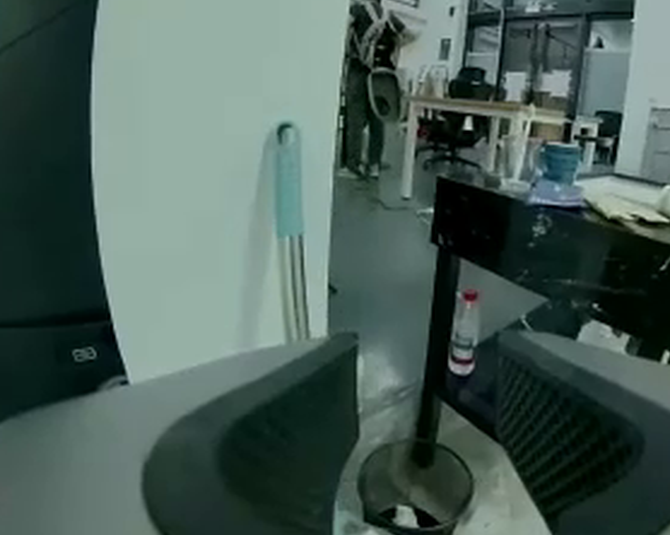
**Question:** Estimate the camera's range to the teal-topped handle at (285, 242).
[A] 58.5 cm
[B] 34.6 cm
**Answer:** B

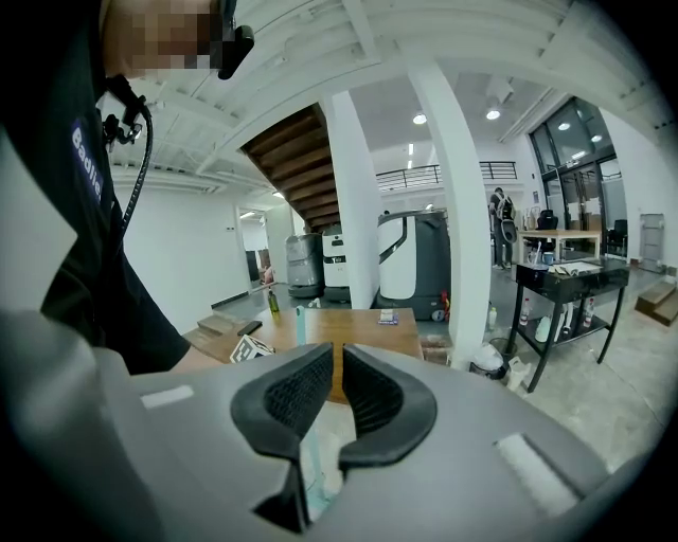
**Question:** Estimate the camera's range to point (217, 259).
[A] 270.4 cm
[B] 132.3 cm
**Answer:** A

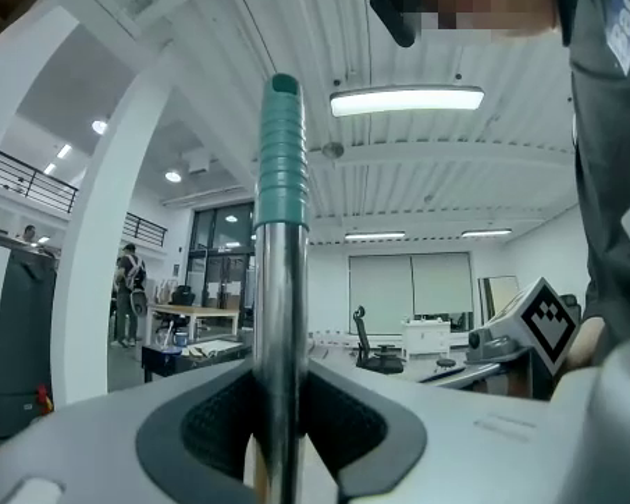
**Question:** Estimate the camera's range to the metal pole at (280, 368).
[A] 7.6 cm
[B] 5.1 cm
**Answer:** A

